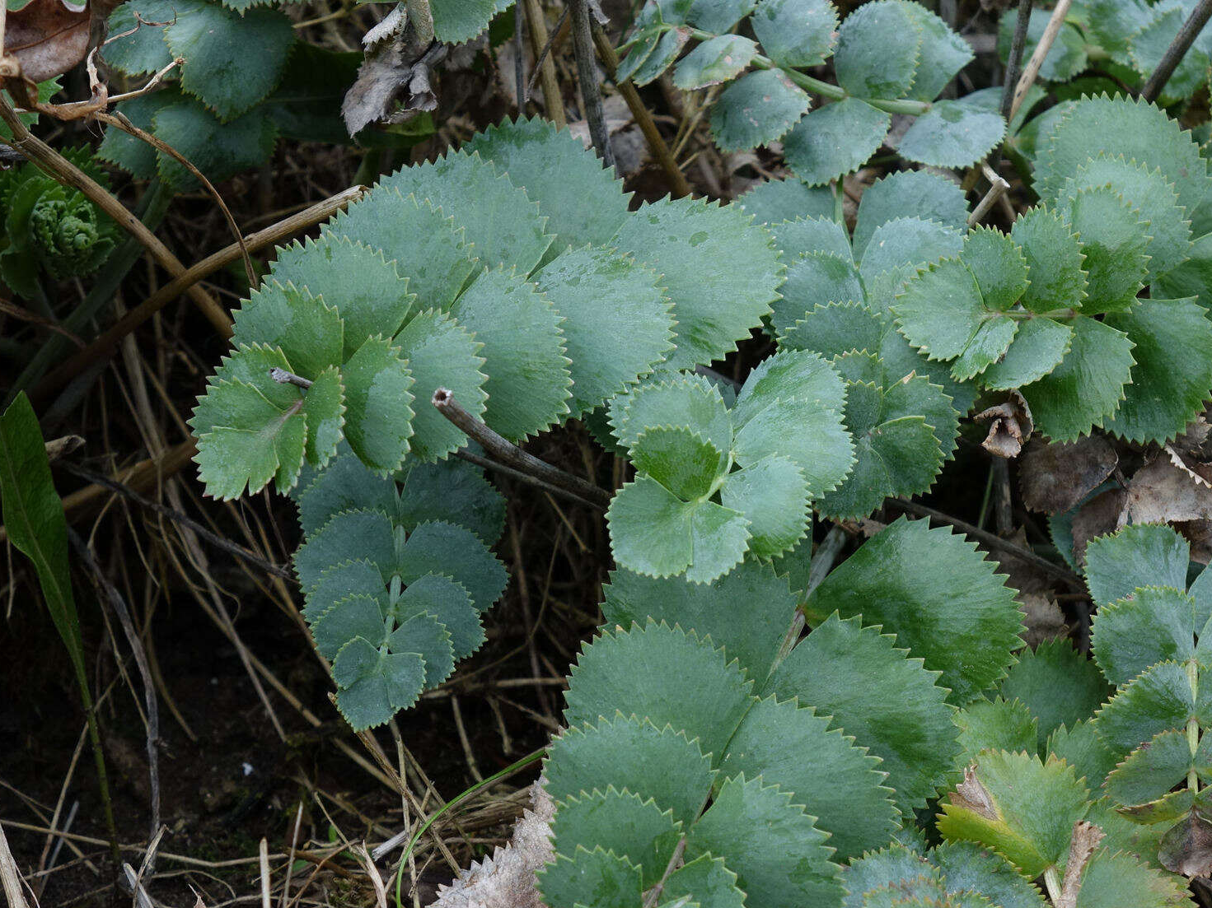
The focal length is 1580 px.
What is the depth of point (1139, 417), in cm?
56.8
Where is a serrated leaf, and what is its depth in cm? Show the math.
Position in the image: (929, 603)
Edges: (850, 557), (1016, 648)
Size in the image = sqrt((1016 - 850)^2 + (648 - 557)^2) = 189 px
Real size: about 6.4 cm
Distance from the camera = focal length * real size / size in the image = 1580 * 6.4 / 189 = 53.5 cm
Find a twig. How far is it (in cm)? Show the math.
Position in the image: (189, 281)
Edges: (37, 385), (361, 187)
Size in the image = sqrt((361 - 37)^2 + (385 - 187)^2) = 380 px
Real size: about 14.5 cm
Distance from the camera = focal length * real size / size in the image = 1580 * 14.5 / 380 = 60.3 cm
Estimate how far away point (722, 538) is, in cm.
48.6
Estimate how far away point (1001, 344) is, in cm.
54.2
